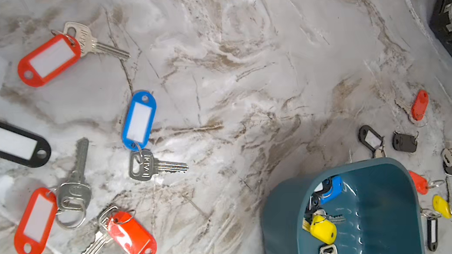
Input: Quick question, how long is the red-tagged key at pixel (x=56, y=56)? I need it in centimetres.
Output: approximately 4.8 centimetres
